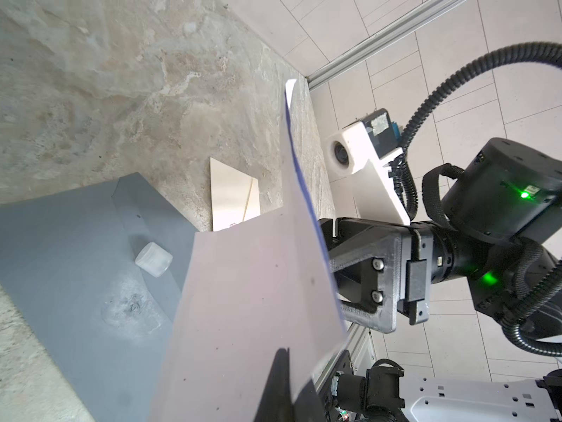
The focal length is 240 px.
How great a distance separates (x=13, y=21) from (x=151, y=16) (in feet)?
0.526

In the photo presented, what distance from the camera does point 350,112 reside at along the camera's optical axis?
30.24 inches

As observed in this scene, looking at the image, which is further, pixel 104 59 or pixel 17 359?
pixel 104 59

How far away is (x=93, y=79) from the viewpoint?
0.254 metres

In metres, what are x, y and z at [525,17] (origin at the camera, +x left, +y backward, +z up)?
(-0.549, -0.549, 0.405)

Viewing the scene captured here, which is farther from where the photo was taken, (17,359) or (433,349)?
(433,349)

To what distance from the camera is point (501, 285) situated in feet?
0.652

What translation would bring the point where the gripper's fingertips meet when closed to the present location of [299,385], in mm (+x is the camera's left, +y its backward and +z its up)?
(-5, 22, 7)

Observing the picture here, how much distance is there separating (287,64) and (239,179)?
433mm

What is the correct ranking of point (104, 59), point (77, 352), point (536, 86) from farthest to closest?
point (536, 86), point (104, 59), point (77, 352)

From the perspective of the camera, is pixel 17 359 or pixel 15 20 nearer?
pixel 17 359

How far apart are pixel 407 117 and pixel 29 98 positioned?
2.496 ft

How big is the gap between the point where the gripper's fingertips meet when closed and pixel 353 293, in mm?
107

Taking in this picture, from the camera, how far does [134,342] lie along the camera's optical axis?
0.224m

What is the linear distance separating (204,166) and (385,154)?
0.253 metres

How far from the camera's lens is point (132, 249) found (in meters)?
0.244

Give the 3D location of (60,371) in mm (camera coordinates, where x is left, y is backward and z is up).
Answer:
(173, -180, -118)

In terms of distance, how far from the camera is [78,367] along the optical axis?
0.188 m

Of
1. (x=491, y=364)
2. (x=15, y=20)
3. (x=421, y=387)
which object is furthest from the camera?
(x=491, y=364)

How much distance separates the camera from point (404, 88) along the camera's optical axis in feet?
2.239

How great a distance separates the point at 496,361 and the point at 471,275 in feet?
2.089

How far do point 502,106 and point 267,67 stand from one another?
22.49 inches

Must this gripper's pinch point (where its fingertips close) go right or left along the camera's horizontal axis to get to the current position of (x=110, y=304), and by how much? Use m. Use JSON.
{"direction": "left", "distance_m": 0.159}

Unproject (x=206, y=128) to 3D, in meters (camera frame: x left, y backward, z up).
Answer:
(0.115, -0.367, 0.116)

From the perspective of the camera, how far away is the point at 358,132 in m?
0.175

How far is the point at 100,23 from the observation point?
274mm

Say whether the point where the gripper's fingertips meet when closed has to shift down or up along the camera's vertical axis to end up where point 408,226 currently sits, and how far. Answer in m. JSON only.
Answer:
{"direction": "up", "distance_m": 0.045}
